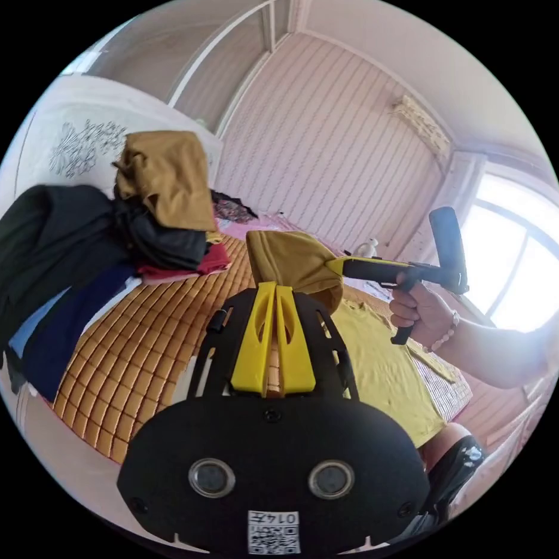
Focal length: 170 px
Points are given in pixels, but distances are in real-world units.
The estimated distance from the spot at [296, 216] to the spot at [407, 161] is 1.66m.
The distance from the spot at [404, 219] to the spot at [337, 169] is 1.12m.
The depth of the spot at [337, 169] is 1.64m.
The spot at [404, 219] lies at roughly 1.81m from the camera.
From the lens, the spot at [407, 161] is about 1.43m away.
